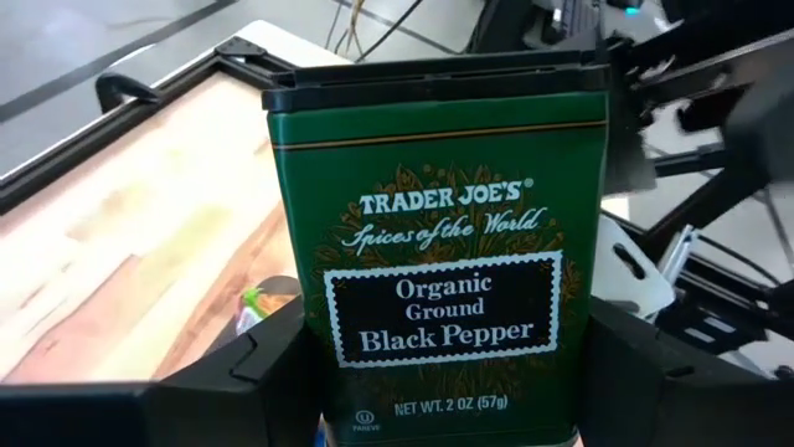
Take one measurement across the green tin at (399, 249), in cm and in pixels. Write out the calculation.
Actual size: about 5.3 cm
Edge pixels: (293, 249), (594, 249)
Size in the image = 594 - 293 = 301 px
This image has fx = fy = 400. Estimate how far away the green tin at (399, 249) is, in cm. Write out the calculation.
Distance from the camera = focal length * actual size / size in the image = 400 * 5.3 / 301 = 7.0 cm
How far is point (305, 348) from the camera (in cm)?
8.0
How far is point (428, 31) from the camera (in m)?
2.746
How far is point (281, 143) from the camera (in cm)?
6.3
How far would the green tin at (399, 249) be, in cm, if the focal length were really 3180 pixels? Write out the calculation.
Distance from the camera = focal length * actual size / size in the image = 3180 * 5.3 / 301 = 56.0 cm
